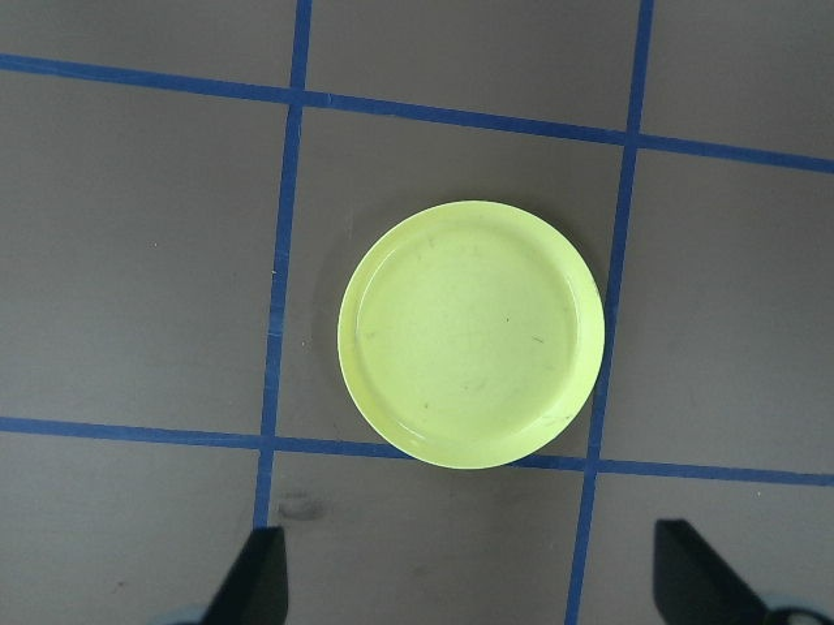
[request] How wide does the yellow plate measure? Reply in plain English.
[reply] That'd be about 0.186 m.
